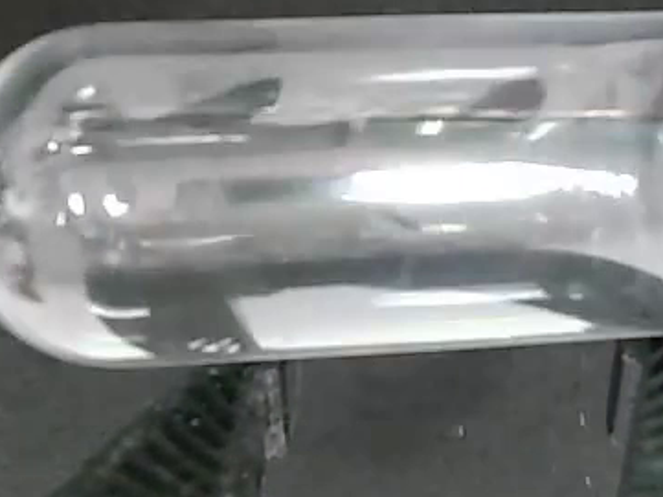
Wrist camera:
Seen from the camera, the bare bottle at pixel (390, 186) lies at a depth of 4.8 inches.
The point at (21, 13) lies at roughly 4.2 inches from the camera.
The z-distance from the camera to the point at (325, 129) is 4.8 inches.
